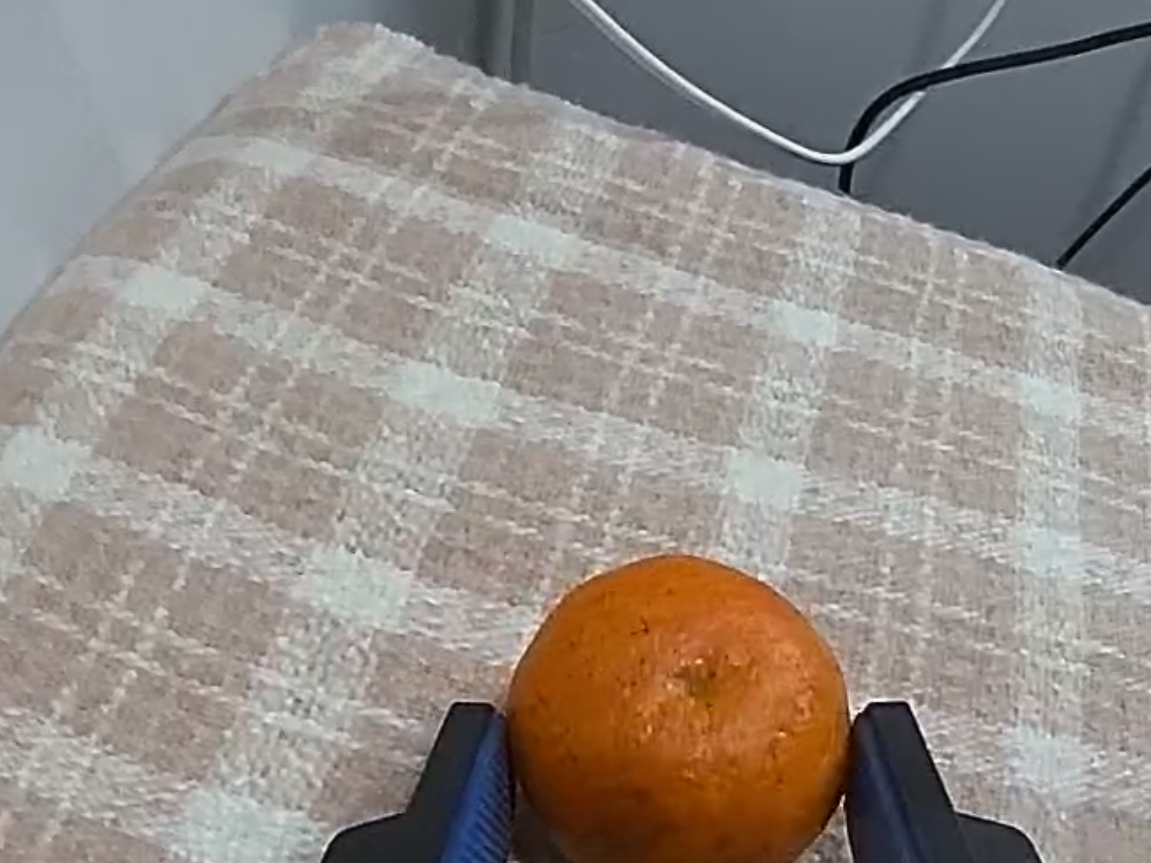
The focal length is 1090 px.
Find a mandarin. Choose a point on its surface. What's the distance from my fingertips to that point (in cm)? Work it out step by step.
Where the fingertips would meet: at (678, 738), depth ≈ 13.1 cm
Mandarin: at (681, 725), depth ≈ 10.7 cm
Ahead = object depth - fingertip depth = 10.7 - 13.1 = -2.4 cm
Right of the fingertips ≈ 0.0 cm
Down from the fingertips ≈ -0.8 cm
Total distance = √(ahead² + right² + down²) = √((-2.4)² + 0.0² + (-0.8)²) = 2.5 cm
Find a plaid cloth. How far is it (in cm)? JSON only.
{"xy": [1146, 519], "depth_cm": 18.2}
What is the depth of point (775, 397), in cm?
18.1
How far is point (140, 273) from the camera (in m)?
0.164
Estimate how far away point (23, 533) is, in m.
0.130
